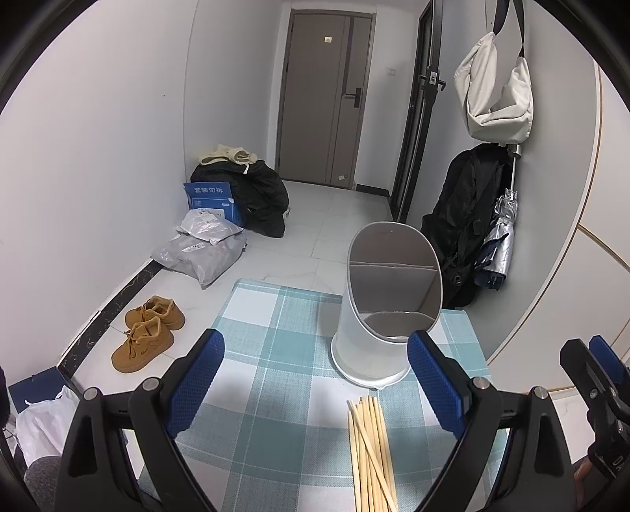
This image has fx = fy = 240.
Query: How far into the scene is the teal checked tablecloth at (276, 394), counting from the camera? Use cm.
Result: Roughly 26 cm
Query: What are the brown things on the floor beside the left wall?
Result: They are a pair of brown shoes with laces.
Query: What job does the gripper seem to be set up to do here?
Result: It looks set to pick up the thin wooden sticks and put them into the upright container.
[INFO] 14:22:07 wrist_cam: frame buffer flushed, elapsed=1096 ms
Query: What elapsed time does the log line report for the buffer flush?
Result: 1096 ms
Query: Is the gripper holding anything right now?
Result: No, its jaws are open and there is nothing gripped between them.
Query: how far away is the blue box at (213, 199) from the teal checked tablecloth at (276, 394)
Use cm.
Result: Roughly 118 cm
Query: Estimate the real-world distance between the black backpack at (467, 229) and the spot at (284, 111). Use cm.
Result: Roughly 234 cm
